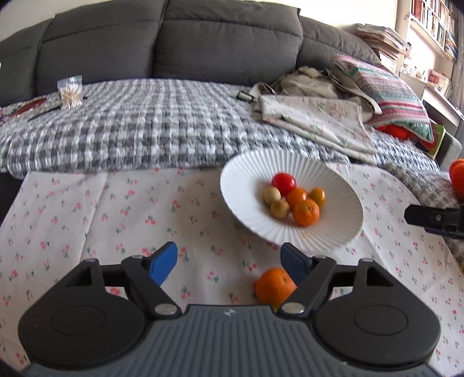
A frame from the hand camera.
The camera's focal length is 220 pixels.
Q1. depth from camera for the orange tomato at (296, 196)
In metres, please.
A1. 0.302m

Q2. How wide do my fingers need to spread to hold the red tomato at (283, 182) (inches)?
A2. 1.3in

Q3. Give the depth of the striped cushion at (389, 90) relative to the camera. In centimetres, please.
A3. 52.6cm

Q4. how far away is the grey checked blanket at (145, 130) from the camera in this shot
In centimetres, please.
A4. 35.5cm

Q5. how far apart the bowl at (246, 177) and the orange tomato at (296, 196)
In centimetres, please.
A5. 8.2cm

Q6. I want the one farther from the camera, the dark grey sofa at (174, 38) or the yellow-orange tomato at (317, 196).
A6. The dark grey sofa

